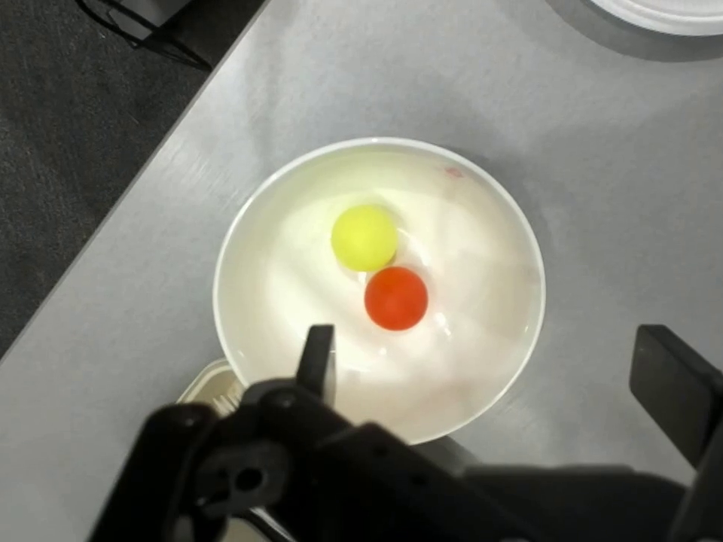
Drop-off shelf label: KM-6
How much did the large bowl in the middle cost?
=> Can't tell from the photo.
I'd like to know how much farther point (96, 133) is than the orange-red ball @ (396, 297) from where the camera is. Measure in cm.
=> 77.6
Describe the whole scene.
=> A white bowl holding a yellow ball and an orange-red ball sits on a grey table. Black gripper parts reach in from the bottom and right, and other pale dishes are partly visible at the lower left and top right. Dark flooring and a black cable show at the upper left.
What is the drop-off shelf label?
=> KM-6
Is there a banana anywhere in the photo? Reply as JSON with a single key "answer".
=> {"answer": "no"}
